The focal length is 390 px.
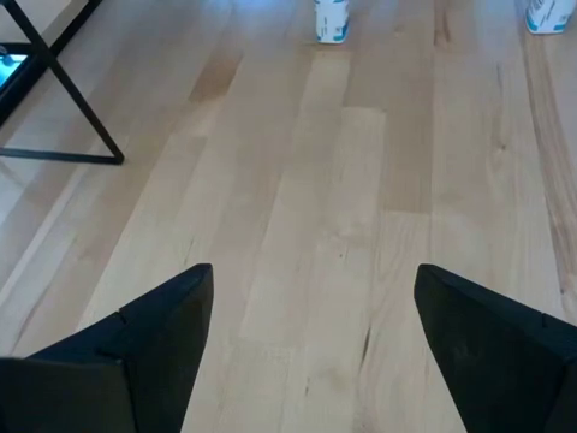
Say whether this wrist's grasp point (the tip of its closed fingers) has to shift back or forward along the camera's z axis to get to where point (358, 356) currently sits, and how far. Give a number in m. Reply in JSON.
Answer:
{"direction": "forward", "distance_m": 0.176}

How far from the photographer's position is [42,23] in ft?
1.053

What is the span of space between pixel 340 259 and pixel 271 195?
95mm

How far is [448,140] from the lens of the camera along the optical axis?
0.389 metres

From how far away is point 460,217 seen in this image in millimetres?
341

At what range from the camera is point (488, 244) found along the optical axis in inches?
12.74

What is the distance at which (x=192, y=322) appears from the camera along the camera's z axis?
91 millimetres

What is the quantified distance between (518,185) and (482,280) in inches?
4.10

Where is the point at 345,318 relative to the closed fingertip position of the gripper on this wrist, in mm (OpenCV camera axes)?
(37, 59, 193)

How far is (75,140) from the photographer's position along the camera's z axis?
45.6 cm

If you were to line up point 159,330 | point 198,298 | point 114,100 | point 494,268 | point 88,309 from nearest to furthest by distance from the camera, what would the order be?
point 159,330 → point 198,298 → point 494,268 → point 88,309 → point 114,100

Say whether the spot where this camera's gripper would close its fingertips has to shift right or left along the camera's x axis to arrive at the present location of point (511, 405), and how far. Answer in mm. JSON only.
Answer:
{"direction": "right", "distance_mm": 32}

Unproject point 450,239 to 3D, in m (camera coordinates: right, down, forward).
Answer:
(0.135, 0.020, 0.330)

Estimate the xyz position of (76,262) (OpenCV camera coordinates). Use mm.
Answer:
(-201, 44, 360)

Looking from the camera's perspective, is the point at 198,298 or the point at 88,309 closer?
the point at 198,298

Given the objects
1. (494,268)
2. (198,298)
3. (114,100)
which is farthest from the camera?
(114,100)

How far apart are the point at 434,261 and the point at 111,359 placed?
11.82 inches

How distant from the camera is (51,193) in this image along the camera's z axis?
41.3 cm

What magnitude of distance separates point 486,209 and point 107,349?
0.346 meters

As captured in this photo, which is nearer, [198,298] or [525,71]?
[198,298]

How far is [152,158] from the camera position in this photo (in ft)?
1.390

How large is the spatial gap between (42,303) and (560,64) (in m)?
0.580

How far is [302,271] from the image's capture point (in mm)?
329

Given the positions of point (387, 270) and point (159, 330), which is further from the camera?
point (387, 270)

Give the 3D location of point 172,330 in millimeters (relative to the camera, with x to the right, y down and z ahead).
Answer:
(-24, 23, 79)

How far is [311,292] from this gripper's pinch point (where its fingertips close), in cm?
21.2

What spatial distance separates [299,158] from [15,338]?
0.306m
